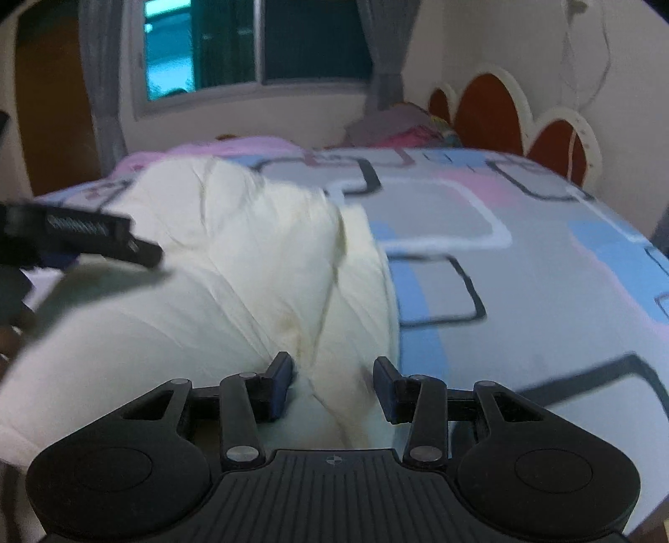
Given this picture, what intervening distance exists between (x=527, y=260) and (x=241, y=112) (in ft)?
6.567

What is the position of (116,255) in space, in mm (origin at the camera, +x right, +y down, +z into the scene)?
(-128, -20, 153)

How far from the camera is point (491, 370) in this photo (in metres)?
0.215

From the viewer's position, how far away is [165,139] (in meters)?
1.748

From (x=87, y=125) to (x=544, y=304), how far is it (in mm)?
2617

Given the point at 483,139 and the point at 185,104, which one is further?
the point at 185,104

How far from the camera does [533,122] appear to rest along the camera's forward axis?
3.187 ft

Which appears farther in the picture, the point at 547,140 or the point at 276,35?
the point at 276,35

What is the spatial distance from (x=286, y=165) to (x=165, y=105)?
1730mm

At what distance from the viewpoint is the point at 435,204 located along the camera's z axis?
466 mm

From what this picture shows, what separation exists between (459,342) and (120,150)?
2323 millimetres

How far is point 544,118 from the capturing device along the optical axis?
884 mm

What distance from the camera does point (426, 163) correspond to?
2.151ft

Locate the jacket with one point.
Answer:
[234,292]

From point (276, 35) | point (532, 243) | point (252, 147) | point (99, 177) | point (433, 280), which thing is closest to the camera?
point (433, 280)

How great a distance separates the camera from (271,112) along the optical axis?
180.1cm

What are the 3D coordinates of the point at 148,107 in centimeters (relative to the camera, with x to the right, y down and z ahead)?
(-126.4, -124.7, 161.0)

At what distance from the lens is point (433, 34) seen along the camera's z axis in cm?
154.0
